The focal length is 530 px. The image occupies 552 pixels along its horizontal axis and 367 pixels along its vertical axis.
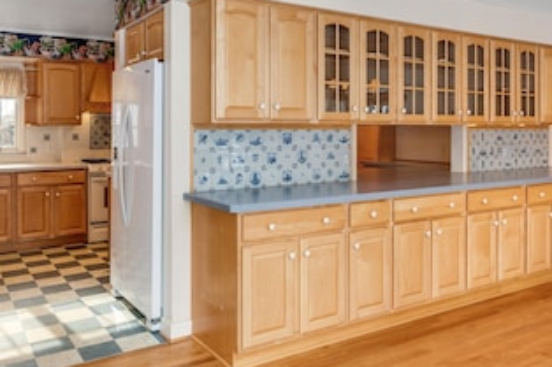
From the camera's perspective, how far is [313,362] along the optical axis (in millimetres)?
3057

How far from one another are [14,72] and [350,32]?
4228mm

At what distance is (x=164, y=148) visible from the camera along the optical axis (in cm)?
329

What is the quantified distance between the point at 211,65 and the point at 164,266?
1.31m

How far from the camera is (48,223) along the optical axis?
5.60 meters

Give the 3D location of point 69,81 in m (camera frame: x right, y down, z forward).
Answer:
(-2.41, -1.19, 5.97)

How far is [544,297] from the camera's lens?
4221 millimetres

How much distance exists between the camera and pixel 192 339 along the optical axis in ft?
10.9

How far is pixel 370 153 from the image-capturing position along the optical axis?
551 centimetres

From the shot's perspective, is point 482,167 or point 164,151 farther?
point 482,167

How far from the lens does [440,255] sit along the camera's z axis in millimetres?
3727

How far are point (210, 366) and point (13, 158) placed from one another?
4245 mm

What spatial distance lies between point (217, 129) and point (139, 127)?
1.71 feet

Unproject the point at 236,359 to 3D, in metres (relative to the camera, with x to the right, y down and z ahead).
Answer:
(-0.22, 0.92, 2.93)

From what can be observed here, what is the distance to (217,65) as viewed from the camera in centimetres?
302

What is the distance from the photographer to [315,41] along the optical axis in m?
3.40

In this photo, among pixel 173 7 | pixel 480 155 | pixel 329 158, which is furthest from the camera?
pixel 480 155

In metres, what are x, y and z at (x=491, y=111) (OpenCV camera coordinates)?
(1.81, -0.62, 4.53)

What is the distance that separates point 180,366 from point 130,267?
997mm

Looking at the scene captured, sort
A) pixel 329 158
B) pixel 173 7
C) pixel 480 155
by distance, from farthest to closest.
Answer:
pixel 480 155 → pixel 329 158 → pixel 173 7

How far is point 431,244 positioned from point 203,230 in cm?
155

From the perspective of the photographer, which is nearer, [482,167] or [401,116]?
[401,116]
